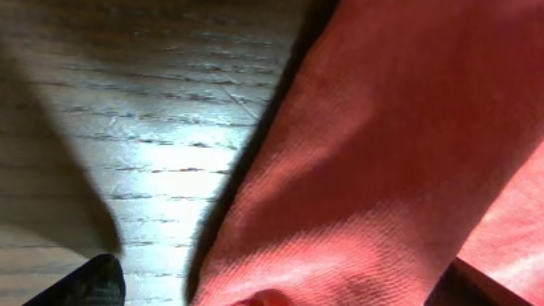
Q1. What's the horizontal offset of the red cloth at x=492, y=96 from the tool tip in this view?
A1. right 4.0cm

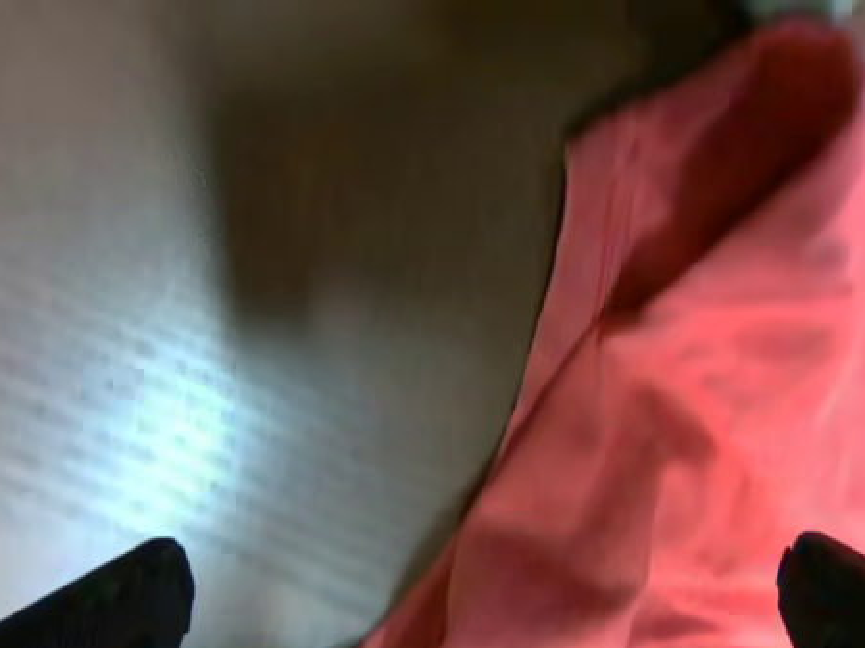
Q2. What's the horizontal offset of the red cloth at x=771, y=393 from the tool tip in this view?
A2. right 8.2cm

